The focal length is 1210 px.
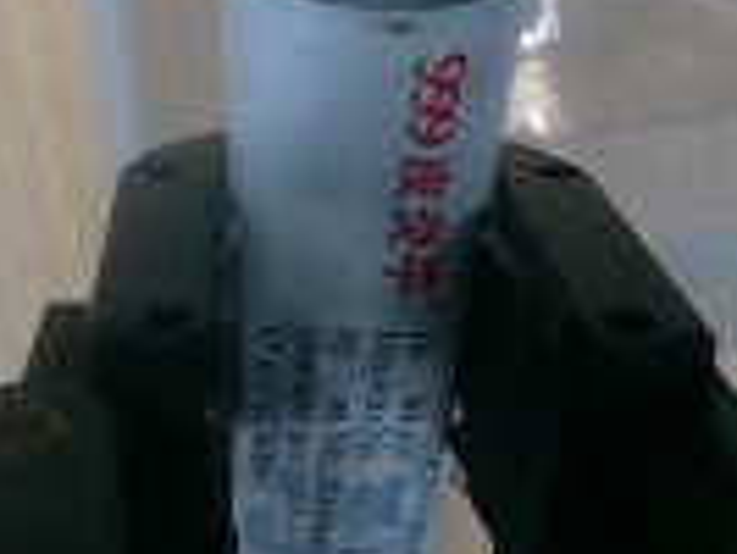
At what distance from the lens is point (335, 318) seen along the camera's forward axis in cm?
9.3

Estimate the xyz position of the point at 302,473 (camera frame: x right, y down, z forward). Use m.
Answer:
(-0.006, 0.016, 0.099)

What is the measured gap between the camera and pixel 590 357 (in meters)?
0.078

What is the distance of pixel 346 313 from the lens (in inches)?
3.64

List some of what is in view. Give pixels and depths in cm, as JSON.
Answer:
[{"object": "small white tube", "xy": [362, 246], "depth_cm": 9.0}]

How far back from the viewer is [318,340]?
93mm

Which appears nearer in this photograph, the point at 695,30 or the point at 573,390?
the point at 573,390

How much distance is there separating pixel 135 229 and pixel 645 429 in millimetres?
38

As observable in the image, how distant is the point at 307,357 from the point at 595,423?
0.95 inches

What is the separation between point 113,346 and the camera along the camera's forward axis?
0.075 metres

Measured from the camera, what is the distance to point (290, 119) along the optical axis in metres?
0.085

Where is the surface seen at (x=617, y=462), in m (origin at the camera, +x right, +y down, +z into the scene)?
(0.016, 0.012, 0.081)

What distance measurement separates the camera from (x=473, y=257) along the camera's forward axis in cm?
9.5

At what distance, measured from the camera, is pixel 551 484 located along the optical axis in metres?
0.082

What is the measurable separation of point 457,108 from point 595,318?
0.059ft

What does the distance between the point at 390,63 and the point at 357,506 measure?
38 millimetres

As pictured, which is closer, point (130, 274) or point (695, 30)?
point (130, 274)
